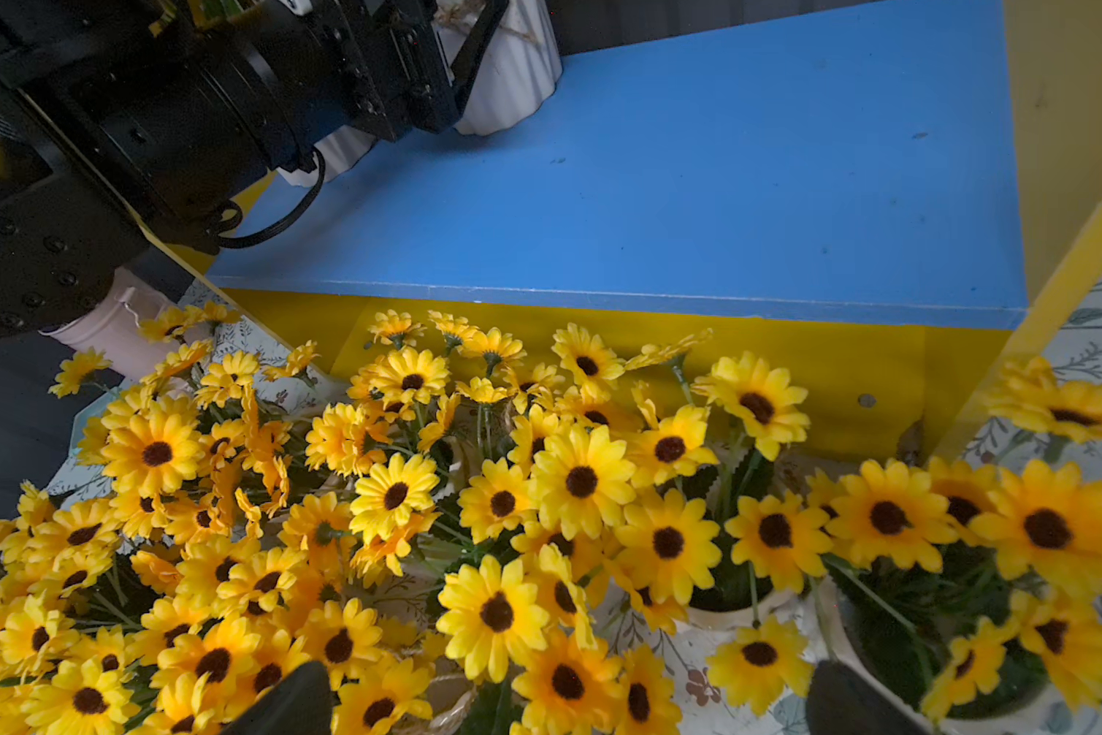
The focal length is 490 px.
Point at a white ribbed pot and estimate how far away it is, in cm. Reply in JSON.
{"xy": [518, 74], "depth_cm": 31.7}
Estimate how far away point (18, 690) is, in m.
0.225
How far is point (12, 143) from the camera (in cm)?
19.3
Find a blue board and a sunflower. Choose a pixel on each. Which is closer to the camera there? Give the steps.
Blue board: pixel (775, 169), depth ≈ 24.3 cm
Sunflower: pixel (1058, 531), depth ≈ 14.3 cm
Depths: 14.3 < 24.3
Closer to the camera: sunflower
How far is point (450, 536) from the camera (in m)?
0.248
